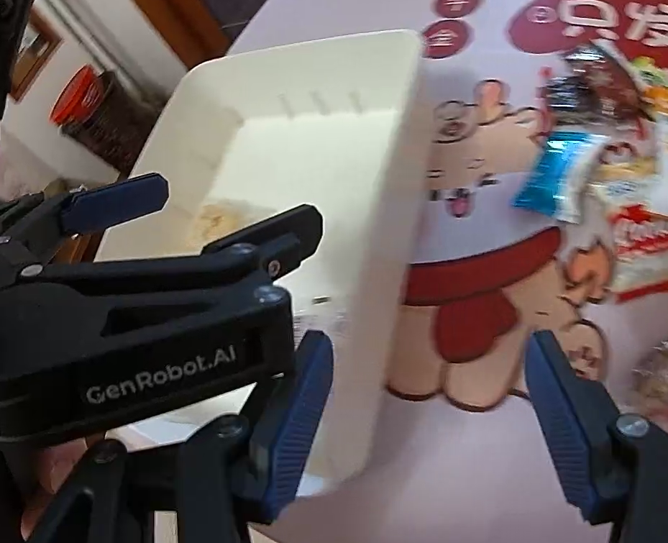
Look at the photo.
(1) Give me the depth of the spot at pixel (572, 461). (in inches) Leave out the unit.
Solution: 2.9
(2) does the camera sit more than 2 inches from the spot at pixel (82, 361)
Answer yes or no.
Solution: yes
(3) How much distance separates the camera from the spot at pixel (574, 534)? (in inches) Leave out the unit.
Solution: 7.7
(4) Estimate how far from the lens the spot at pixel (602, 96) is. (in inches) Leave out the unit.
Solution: 10.1
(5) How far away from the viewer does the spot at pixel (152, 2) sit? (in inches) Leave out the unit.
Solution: 38.9
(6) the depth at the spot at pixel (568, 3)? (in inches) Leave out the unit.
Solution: 13.1
